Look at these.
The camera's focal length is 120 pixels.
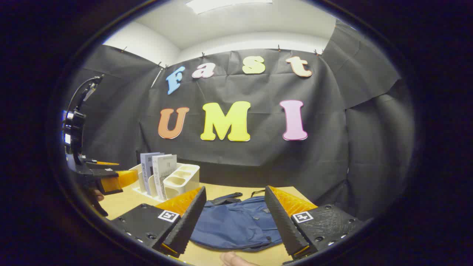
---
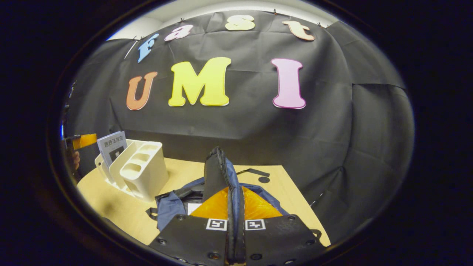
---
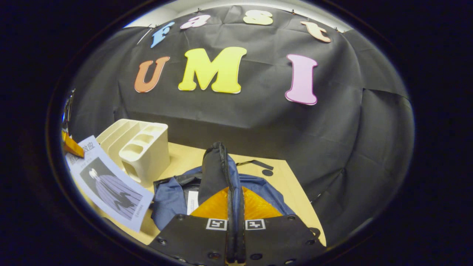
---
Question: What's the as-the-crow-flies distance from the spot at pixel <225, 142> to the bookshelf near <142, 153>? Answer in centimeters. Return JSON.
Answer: {"estimate_cm": 42.5}

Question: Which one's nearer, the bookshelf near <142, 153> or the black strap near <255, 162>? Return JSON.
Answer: {"estimate": "bookshelf"}

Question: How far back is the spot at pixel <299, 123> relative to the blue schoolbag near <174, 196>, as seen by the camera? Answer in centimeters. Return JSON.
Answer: {"estimate_cm": 22.5}

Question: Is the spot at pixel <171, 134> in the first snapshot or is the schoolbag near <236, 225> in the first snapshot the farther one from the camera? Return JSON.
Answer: {"estimate": "spot at pixel <171, 134> in the first snapshot"}

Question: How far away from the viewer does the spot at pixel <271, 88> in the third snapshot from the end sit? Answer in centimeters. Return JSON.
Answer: {"estimate_cm": 76.4}

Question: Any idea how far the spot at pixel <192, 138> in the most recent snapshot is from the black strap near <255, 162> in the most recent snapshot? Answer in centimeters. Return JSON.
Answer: {"estimate_cm": 37.9}

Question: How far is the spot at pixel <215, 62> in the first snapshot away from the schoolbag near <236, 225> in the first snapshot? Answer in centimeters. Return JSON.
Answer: {"estimate_cm": 132.8}

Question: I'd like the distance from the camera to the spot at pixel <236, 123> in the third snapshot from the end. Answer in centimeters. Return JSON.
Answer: {"estimate_cm": 79.5}

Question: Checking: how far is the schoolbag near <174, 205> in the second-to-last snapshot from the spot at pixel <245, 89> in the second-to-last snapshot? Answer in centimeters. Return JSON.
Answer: {"estimate_cm": 61.7}

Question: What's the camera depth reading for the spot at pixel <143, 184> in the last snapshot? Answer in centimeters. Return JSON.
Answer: {"estimate_cm": 31.1}

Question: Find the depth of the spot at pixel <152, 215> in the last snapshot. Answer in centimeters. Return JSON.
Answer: {"estimate_cm": 20.3}

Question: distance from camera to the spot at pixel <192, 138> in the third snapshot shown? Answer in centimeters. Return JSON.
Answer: {"estimate_cm": 65.9}

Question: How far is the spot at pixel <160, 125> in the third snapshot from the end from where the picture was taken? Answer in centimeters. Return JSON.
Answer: {"estimate_cm": 93.3}

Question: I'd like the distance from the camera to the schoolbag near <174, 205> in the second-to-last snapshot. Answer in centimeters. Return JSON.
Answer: {"estimate_cm": 32.5}

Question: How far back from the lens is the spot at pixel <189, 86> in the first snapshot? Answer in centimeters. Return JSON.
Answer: {"estimate_cm": 92.0}

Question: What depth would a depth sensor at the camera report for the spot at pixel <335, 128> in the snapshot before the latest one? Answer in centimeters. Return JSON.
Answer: {"estimate_cm": 48.3}

